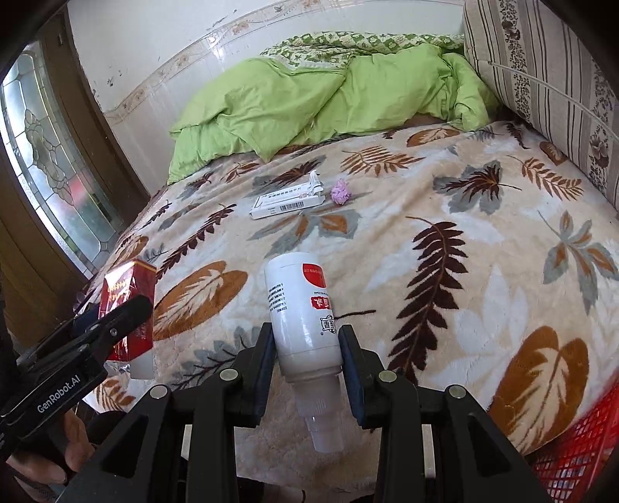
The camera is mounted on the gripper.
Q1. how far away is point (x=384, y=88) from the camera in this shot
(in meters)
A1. 0.462 m

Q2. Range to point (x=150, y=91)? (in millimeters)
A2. 718 mm

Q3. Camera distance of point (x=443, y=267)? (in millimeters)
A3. 189 mm

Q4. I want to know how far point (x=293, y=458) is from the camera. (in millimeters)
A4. 130 mm

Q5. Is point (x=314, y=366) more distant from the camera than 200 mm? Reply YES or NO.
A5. NO

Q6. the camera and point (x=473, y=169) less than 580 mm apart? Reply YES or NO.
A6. YES

